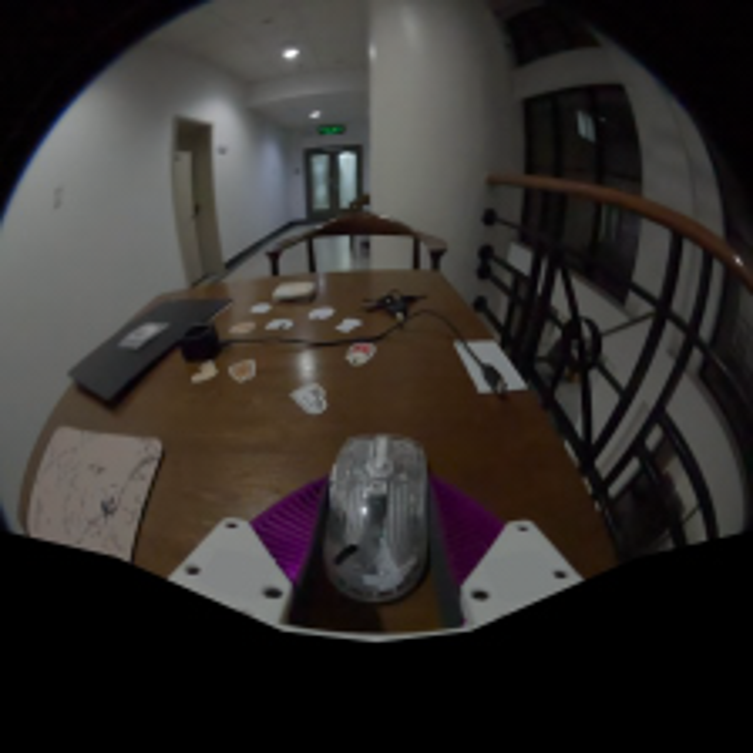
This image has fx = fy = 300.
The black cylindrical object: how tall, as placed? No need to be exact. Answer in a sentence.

As it sits, the black cylindrical object is 0.03 m tall.

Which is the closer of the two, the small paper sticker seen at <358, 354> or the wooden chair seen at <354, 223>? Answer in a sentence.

Of the small paper sticker seen at <358, 354> and the wooden chair seen at <354, 223>, nearest the camera position is the small paper sticker.

